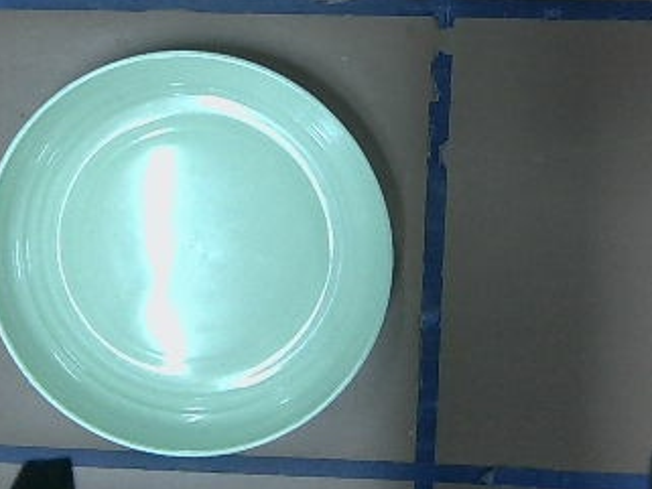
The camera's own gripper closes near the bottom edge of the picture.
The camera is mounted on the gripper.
the green plate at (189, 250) offset left or right of the jaws (inches; positive means left):
2.5
